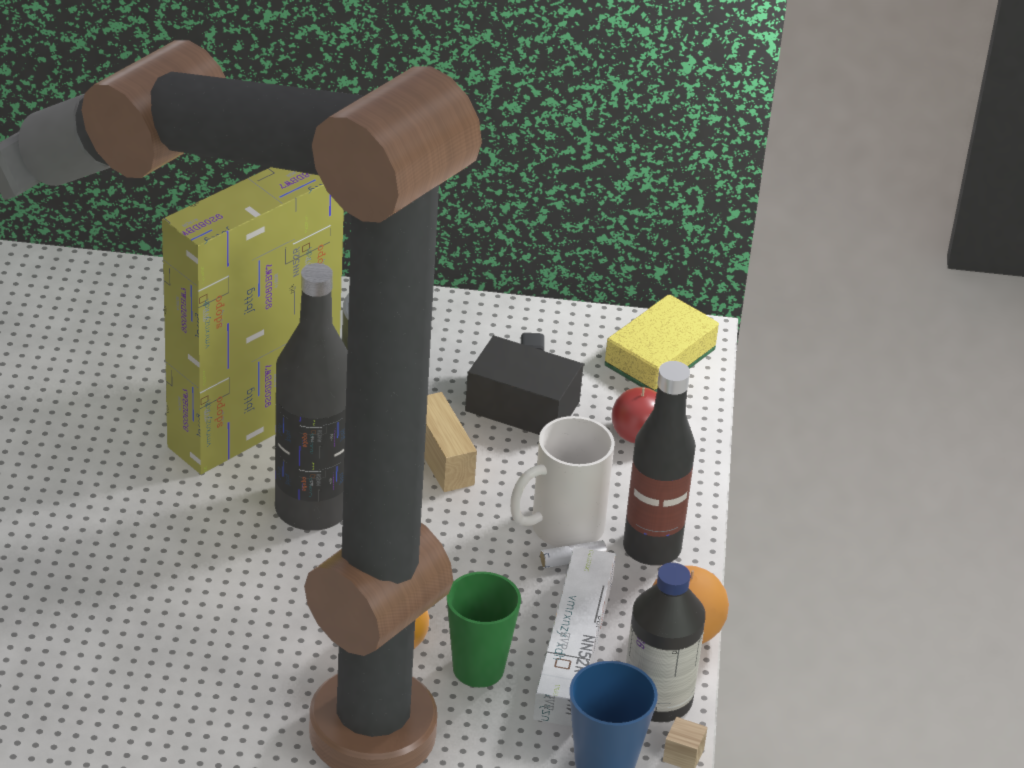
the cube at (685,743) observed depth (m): 2.65
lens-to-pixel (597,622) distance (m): 2.75
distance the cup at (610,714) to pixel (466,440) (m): 0.39
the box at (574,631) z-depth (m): 2.74
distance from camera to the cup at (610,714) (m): 2.67
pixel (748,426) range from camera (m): 4.24
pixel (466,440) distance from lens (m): 2.93
